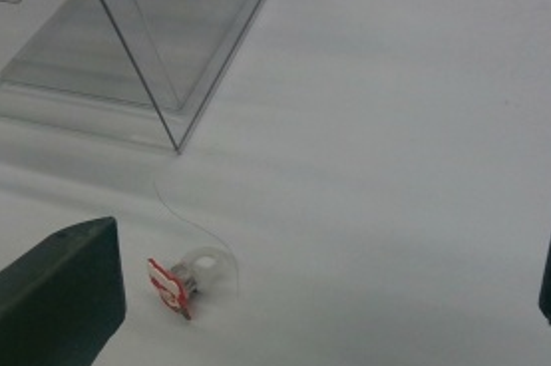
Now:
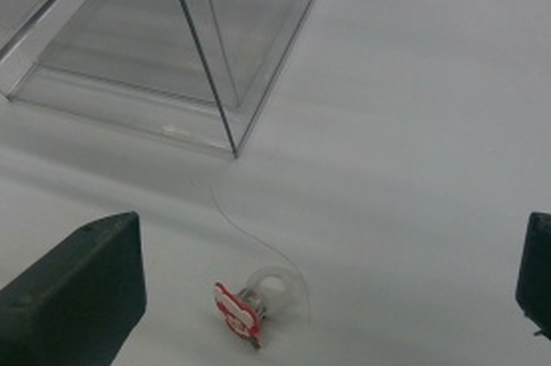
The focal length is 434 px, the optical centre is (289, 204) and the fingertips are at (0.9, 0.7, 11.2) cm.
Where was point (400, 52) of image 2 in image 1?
[333, 58]
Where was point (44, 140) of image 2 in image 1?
[3, 146]
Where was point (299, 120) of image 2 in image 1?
[237, 120]
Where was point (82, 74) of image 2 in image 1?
[40, 87]
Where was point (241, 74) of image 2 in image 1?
[181, 80]
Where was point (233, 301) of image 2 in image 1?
[163, 273]
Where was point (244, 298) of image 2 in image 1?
[175, 273]
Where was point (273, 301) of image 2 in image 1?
[204, 277]
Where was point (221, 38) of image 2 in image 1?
[157, 49]
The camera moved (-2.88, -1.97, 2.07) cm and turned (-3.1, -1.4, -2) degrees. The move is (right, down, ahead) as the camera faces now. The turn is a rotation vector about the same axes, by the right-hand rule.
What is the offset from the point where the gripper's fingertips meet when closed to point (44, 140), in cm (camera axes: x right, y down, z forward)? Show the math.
Same point in image 1: (3, 146)
Lens distortion: small
Corrected for the turn = (3, 146) rotated by (3.1, 1.4, 2) degrees = (18, 113)
Disparity in y = 113 − 140 = -27 px
Pixels from centre = 113 − 204 = -91 px
Depth = (focal length × move down − pixels from centre × move ahead) / disparity = (434 × (-1.97) − (-91) × 2.07) / (-27) = (-854.98 − (-188.37)) / (-27) = -666.61 / (-27) = 24.7 cm
Right of the camera ≈ -14.1 cm
Down from the camera ≈ -3.7 cm
Offset = (right, down, depth) − fingertips = (-14.1, -3.7, 24.7) − (0.9, 0.7, 11.2) = (-15.0, -4.4, 13.5) cm
If I closed now, would that point be between the fingertips? no
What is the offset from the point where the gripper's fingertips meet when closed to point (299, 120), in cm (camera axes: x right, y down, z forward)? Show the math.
Same point in image 1: (237, 120)
Lens distortion: small
Corrected for the turn = (237, 120) rotated by (3.1, 1.4, 2) degrees = (251, 94)
Disparity in x = 251 − 299 = -48 px
Pixels from centre = 251 − 289 = -38 px
Depth = (focal length × move right − pixels from centre × move ahead) / disparity = (434 × (-2.88) − (-38) × 2.07) / (-48) = (-1249.92 − (-78.66)) / (-48) = -1171.26 / (-48) = 24.4 cm
Right of the camera = (x − centre x) × depth / focal length = (299 − 289) × 24.4 / 434 = 0.6 cm
Down from the camera = (y − centre y) × depth / focal length = (120 − 204) × 24.4 / 434 = -4.7 cm
Offset = (right, down, depth) − fingertips = (0.6, -4.7, 24.4) − (0.9, 0.7, 11.2) = (-0.3, -5.4, 13.2) cm
If I closed now, would that point be between the fingertips? no
